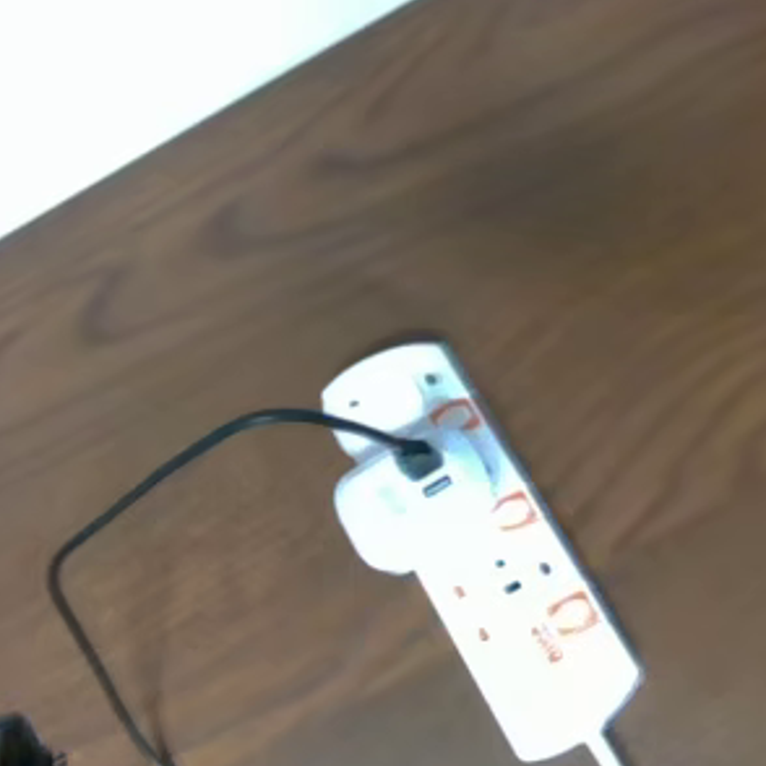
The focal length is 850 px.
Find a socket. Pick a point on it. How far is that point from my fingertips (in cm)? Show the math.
Where the fingertips would meet: at (438, 757), depth ≈ 9.5 cm
Socket: at (475, 532), depth ≈ 39.6 cm
Forward = object depth - fingertip depth = 39.6 - 9.5 = 30.1 cm
Right of the fingertips ≈ 1.7 cm
Down from the fingertips ≈ 0.5 cm
Straight-line distance = √(forward² + right² + down²) = √(30.1² + 1.7² + 0.5²) = 30.2 cm
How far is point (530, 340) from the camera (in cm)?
44.6
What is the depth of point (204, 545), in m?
0.45
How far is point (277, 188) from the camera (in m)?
0.50
